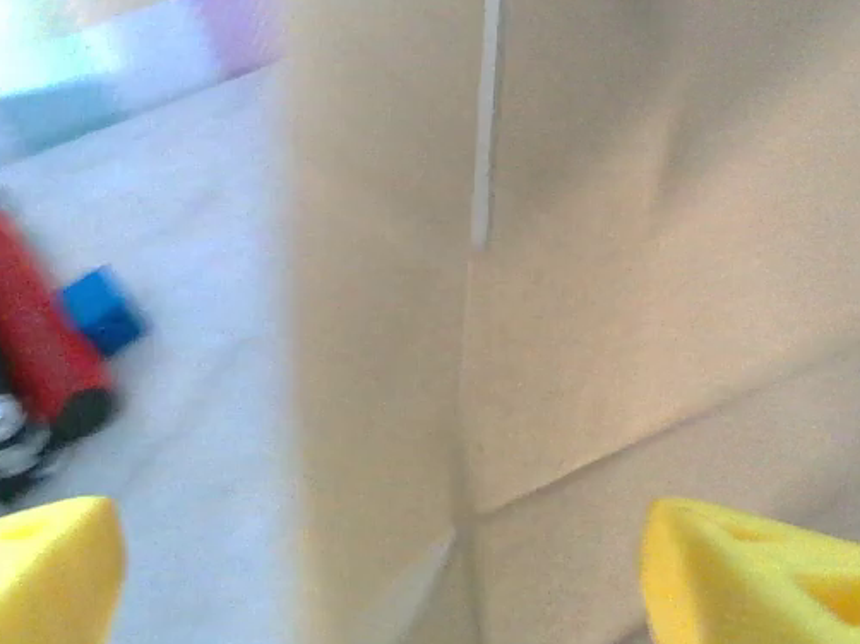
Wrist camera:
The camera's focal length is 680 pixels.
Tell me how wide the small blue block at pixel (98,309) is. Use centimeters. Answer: approximately 3.1 centimeters
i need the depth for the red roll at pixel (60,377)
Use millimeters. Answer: approximately 352 millimeters
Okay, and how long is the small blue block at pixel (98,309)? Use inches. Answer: approximately 1.9 inches
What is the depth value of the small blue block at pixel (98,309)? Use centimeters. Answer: approximately 38.8 centimeters
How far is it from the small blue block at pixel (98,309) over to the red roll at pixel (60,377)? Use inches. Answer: approximately 2.0 inches
